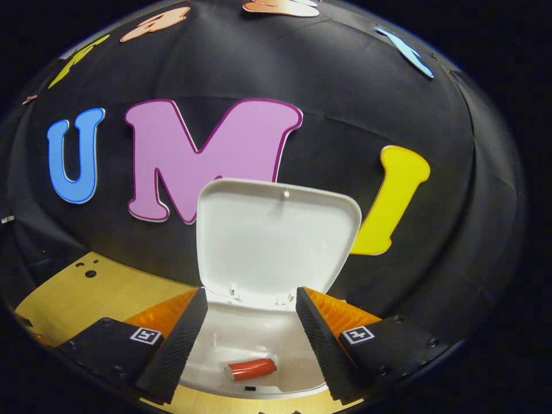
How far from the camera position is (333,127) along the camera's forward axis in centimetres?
29.4

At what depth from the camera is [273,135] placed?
0.29 meters

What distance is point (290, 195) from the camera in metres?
0.20

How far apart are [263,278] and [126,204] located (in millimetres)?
367

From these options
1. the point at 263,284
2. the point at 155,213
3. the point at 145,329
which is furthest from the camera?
the point at 155,213

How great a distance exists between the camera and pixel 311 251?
0.22 metres

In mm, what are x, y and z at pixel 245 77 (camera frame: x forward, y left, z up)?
(247, 42, 260)

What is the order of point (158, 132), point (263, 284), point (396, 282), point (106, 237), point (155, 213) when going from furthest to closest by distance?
point (396, 282)
point (106, 237)
point (155, 213)
point (158, 132)
point (263, 284)

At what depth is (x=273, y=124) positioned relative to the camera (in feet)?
0.94

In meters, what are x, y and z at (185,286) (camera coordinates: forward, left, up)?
(0.534, 0.308, -0.315)

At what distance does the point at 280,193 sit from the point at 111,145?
393 millimetres

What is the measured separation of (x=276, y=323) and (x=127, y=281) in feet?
1.86

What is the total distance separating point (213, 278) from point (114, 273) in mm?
590

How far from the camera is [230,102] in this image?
0.864 ft

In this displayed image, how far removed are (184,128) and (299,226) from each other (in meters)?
0.27

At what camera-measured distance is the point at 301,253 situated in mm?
225

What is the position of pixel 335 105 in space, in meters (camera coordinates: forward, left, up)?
(0.277, -0.116, 0.208)

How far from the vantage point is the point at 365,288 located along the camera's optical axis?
51.4 cm

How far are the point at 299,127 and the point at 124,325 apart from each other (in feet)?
1.15

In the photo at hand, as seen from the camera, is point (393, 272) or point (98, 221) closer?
point (98, 221)

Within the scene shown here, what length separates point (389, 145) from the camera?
0.999 feet

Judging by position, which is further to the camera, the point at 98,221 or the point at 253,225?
the point at 98,221

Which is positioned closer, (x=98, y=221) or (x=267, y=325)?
(x=267, y=325)
